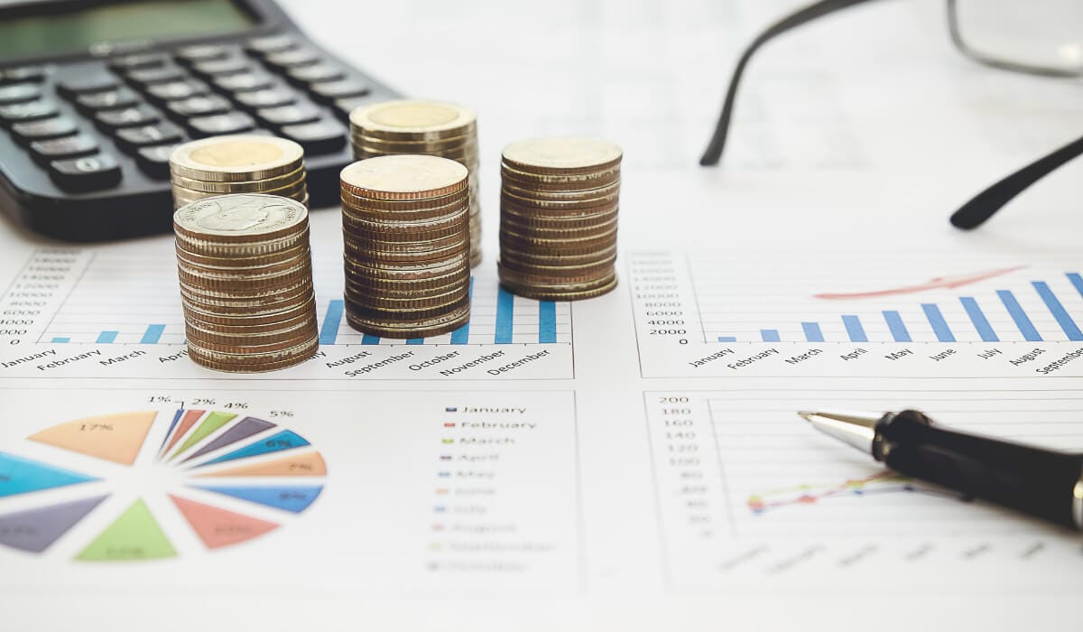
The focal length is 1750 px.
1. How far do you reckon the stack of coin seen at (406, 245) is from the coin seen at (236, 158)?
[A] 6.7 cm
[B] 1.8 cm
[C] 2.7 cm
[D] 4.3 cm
D
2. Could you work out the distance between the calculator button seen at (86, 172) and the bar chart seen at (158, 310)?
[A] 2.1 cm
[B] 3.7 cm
B
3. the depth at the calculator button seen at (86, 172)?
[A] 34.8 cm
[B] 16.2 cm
A
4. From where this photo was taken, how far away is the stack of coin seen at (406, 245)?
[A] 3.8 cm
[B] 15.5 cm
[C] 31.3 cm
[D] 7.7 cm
C
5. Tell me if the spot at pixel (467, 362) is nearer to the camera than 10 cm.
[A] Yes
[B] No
B
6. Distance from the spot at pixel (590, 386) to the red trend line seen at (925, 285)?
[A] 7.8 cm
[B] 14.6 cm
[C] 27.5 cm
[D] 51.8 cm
A
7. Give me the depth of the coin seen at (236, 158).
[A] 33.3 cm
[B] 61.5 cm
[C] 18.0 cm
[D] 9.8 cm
A
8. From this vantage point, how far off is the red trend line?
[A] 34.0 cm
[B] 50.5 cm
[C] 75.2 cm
A
